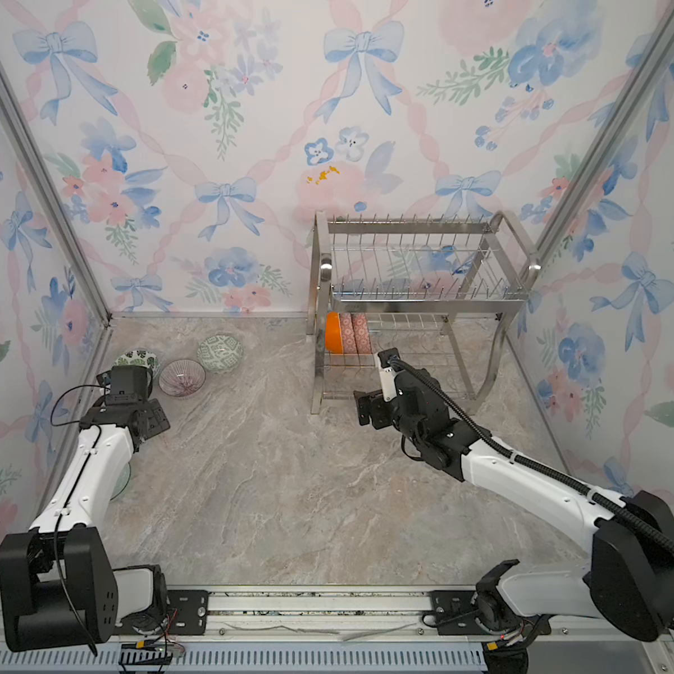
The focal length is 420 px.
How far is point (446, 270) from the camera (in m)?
1.135
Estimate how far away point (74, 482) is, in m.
0.487
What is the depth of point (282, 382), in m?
1.080
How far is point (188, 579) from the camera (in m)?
0.795
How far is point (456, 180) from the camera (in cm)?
96.3
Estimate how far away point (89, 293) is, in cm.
117.1
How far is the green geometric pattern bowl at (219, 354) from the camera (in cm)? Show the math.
True size ~ 11.3 cm
Endpoints: (204, 338), (234, 369)
Apparent size = sqrt((234 - 204)**2 + (369 - 338)**2) = 43 px
Depth = focal length * true size / apparent size = 420 * 11.3 / 43 = 110.4 cm
